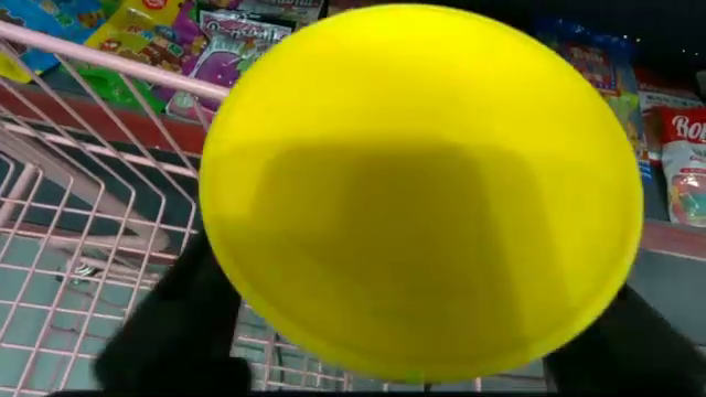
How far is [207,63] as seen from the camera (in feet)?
1.295

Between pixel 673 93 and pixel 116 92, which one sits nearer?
pixel 116 92

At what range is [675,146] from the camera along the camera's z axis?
454 millimetres

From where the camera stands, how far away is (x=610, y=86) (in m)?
0.480

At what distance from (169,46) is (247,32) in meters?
0.089

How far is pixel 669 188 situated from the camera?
448mm

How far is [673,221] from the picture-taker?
434mm

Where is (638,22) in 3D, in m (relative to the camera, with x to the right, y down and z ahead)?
(0.406, -0.259, 0.512)

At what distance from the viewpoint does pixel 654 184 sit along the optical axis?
454 millimetres

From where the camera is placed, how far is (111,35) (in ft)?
1.309

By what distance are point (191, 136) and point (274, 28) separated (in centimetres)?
16.5

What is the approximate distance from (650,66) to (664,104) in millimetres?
116

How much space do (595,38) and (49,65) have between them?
0.691 metres

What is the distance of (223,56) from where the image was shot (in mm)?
400

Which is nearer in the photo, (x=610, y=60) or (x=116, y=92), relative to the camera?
(x=116, y=92)

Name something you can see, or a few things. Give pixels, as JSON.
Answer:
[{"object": "yellow lid", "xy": [419, 188]}]

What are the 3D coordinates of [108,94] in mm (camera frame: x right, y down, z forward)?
(-260, -117, 381)
